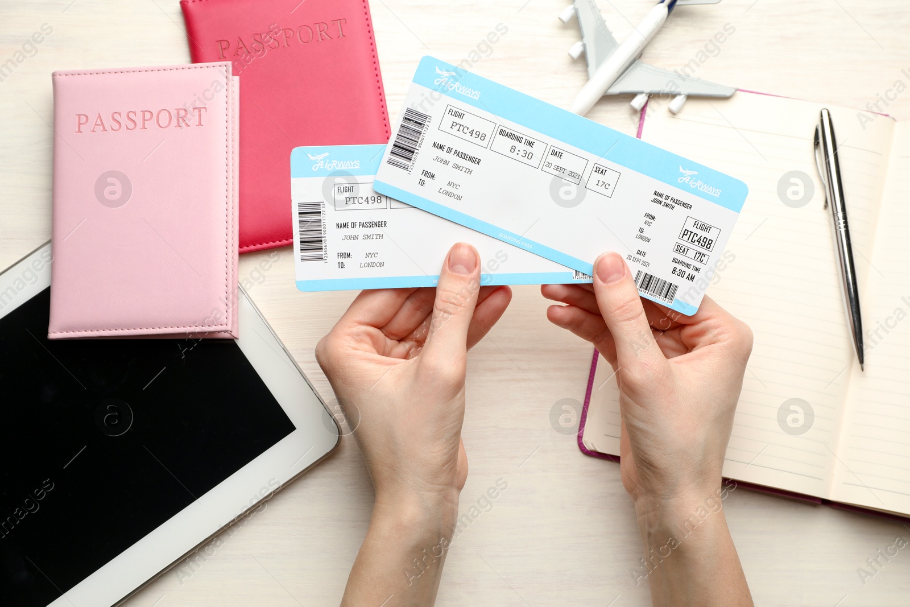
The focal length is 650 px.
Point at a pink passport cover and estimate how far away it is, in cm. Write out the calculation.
Position in the image: (145, 201)
Opposite edges: (140, 335), (151, 67)
Apparent size = sqrt((151 - 140)^2 + (335 - 67)^2) = 268 px
Actual size ≈ 13.9 cm
Distance = focal length * actual size / apparent size = 650 * 13.9 / 268 = 33.7 cm
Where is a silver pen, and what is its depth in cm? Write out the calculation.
Position in the image: (840, 222)
Opposite edges: (822, 111), (862, 368)
Apparent size = sqrt((862 - 822)^2 + (368 - 111)^2) = 260 px
Actual size ≈ 13.8 cm
Distance = focal length * actual size / apparent size = 650 * 13.8 / 260 = 34.5 cm
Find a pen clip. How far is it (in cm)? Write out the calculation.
Position in the image: (820, 165)
Opposite edges: (815, 126), (826, 207)
Apparent size = sqrt((826 - 815)^2 + (207 - 126)^2) = 82 px
Actual size ≈ 4.4 cm
Distance = focal length * actual size / apparent size = 650 * 4.4 / 82 = 34.9 cm
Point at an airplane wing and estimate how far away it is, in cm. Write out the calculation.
Position in the image: (664, 83)
Opposite edges: (589, 70), (735, 90)
Apparent size = sqrt((735 - 589)^2 + (90 - 70)^2) = 147 px
Actual size ≈ 8.1 cm
Distance = focal length * actual size / apparent size = 650 * 8.1 / 147 = 35.8 cm
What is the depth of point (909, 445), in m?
0.333
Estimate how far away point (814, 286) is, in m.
0.345
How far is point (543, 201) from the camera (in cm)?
30.0
